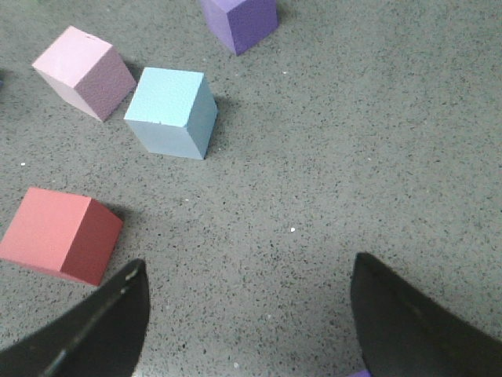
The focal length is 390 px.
How much left-right adjustment before the fingers are lined up with the light purple cube at [241, 23]?
1.3 centimeters left
With respect to the gripper, is the blue block at [171, 113] located on the left or on the right?
left
In the camera on the hand, the blue block at [171, 113] is how much up or down from the gripper center line?
0.6 centimeters up
